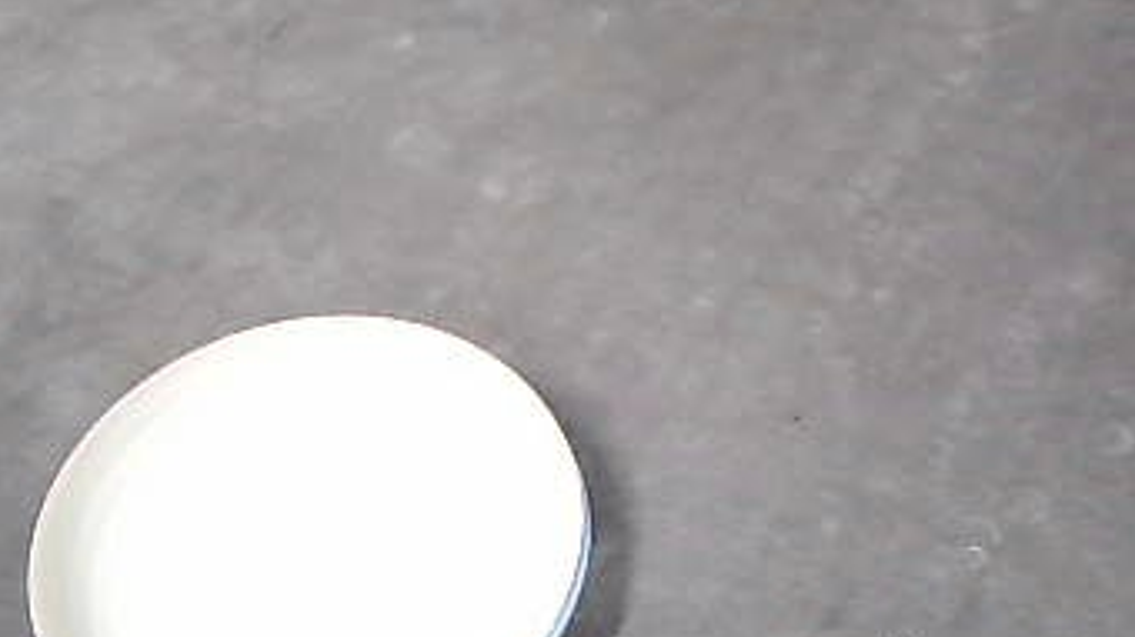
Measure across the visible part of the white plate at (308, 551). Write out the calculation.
Actual size ≈ 20.9 cm
Opposite edges: (31, 556), (585, 556)
Size in pixels = 585 - 31 = 554 px
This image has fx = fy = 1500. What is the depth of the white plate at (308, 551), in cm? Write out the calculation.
Distance = focal length × actual size / size in pixels = 1500 × 20.9 / 554 = 56.6 cm
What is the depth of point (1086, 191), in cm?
61.0
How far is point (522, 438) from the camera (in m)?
0.557
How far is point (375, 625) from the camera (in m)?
0.529
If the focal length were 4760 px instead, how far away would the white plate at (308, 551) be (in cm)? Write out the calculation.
Distance = focal length × actual size / size in pixels = 4760 × 20.9 / 554 = 179.6 cm
